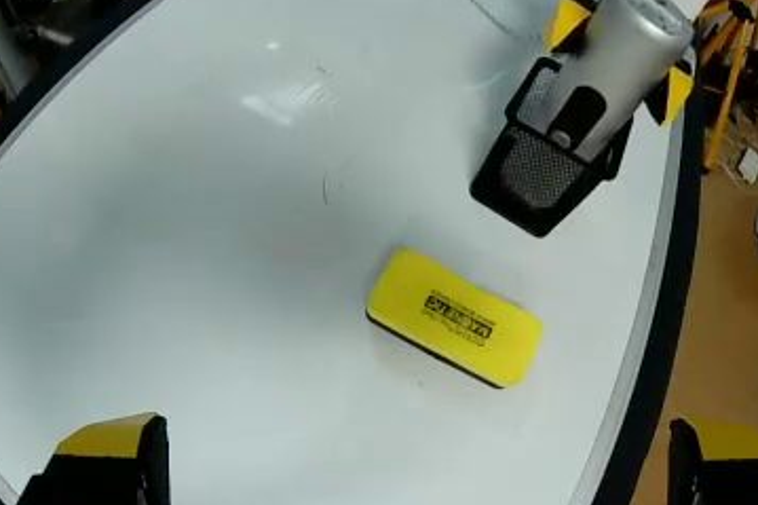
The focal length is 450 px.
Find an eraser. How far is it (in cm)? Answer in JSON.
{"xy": [455, 318], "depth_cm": 27.4}
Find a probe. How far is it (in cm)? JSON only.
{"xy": [630, 53], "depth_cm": 18.3}
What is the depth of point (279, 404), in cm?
25.4
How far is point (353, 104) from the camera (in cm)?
36.2
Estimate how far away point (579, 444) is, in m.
0.273
